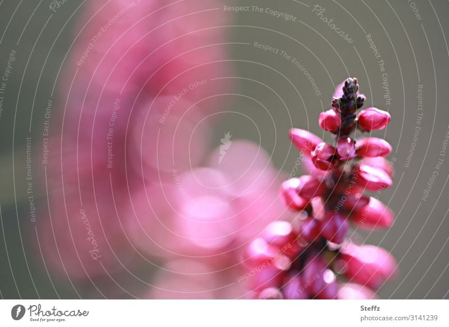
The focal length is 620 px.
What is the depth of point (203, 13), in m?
0.105
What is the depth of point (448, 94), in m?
0.109
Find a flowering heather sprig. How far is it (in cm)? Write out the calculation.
Position in the image: (329, 213)
Endpoints: (302, 297), (356, 80)
Size in pixels = √((356 - 302)² + (297 - 80)²) = 224 px
True size ≈ 2.6 cm
Depth = focal length · true size / size in pixels = 620 · 2.6 / 224 = 7.2 cm
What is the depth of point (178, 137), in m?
0.104
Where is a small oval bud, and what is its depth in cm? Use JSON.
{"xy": [303, 140], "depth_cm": 7.4}
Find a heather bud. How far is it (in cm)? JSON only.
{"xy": [368, 264], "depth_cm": 7.3}
